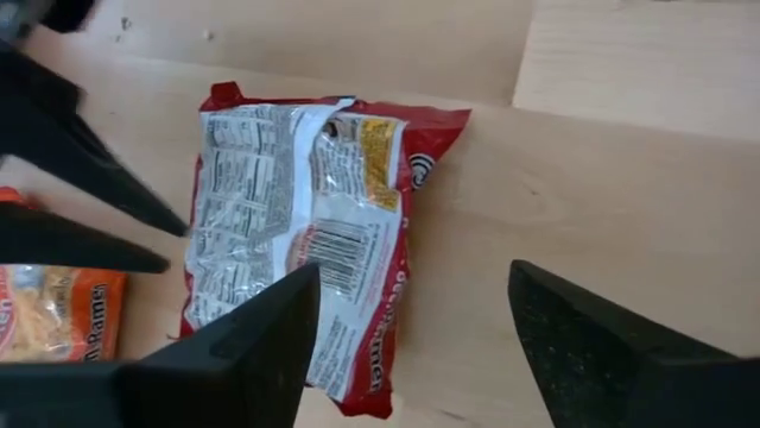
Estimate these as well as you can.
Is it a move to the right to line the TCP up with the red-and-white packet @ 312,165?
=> no
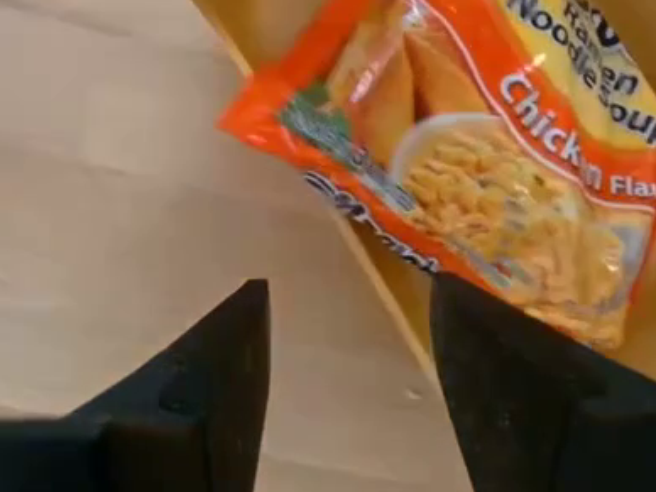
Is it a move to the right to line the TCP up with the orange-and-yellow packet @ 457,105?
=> yes
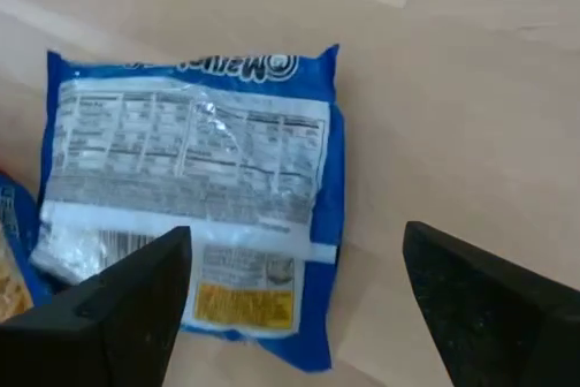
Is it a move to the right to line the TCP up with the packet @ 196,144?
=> no
